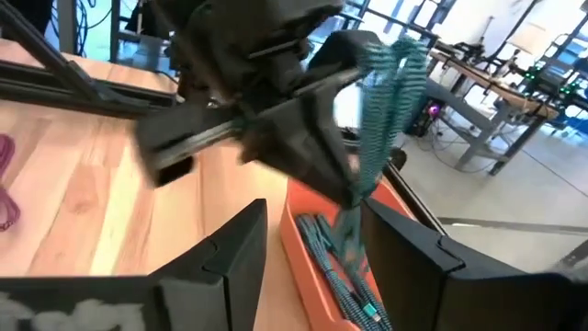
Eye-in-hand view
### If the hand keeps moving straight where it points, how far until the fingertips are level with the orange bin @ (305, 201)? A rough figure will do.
Still 10 in.

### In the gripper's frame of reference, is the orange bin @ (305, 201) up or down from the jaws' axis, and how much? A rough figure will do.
Go 5 in down.

